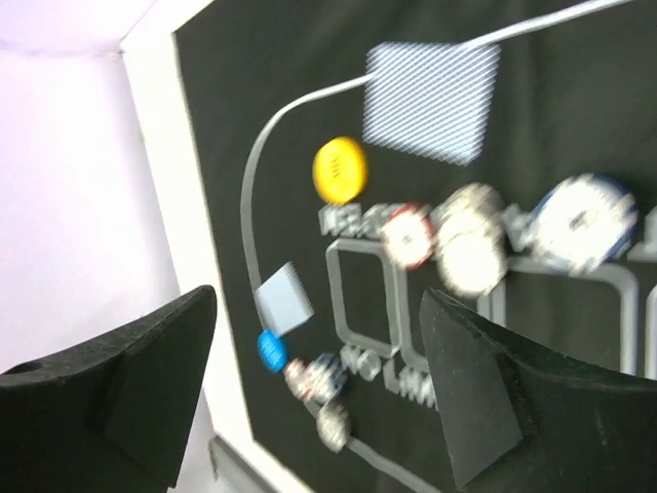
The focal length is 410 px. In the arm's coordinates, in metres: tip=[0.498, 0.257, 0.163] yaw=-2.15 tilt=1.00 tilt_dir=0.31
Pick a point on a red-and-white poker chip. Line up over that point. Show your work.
Red-and-white poker chip: at (407, 233)
Spot straight below the gripper: (508, 230)
Gap right in the image ≈ -0.071 m
Gap up in the image ≈ -0.016 m
Image right, in the arm's axes = (cos(yaw), sin(yaw)) = (cos(-2.15), sin(-2.15)) = (-0.547, -0.837)
Image up, in the arm's axes = (-sin(yaw), cos(yaw)) = (0.837, -0.547)
Move = gap right × image right + gap up × image up = -0.071 × (-0.547, -0.837) + (-0.016) × (0.837, -0.547) = (0.025, 0.068) m
Goal = tip + move = (0.498, 0.257) + (0.025, 0.068) = (0.523, 0.325) m
Distance to move = √(0.025² + 0.068²) = 0.072 m
Already lined up (within 0.02 m)? 0.072 ≥ 0.02, so no
